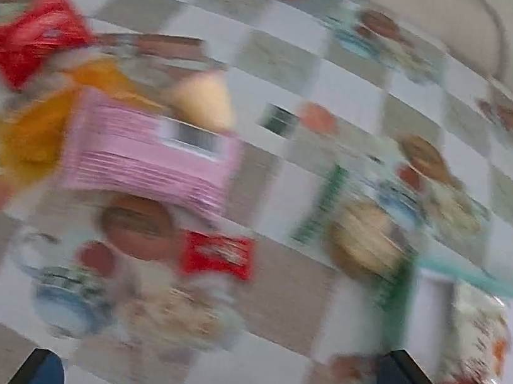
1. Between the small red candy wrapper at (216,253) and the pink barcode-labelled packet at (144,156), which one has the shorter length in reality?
small red candy wrapper
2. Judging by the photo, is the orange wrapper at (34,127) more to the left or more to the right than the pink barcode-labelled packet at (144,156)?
left
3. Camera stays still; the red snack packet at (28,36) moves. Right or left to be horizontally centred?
right
